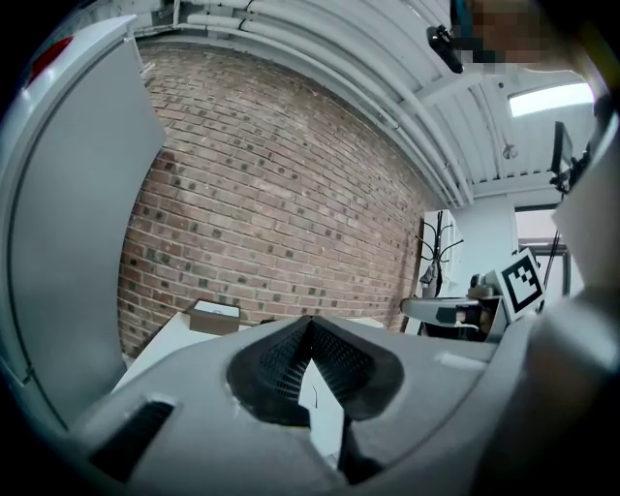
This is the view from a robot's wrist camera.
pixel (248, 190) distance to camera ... 65.3 centimetres.
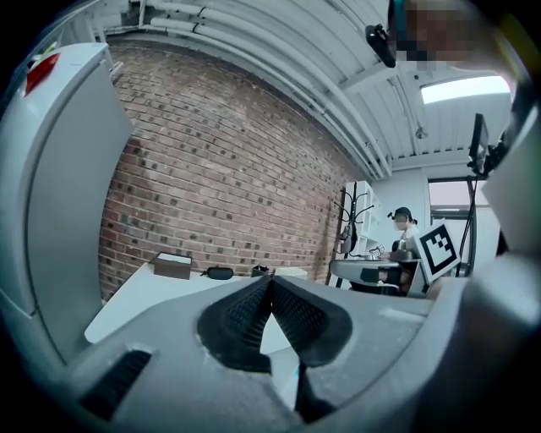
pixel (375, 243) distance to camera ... 175.7 centimetres.
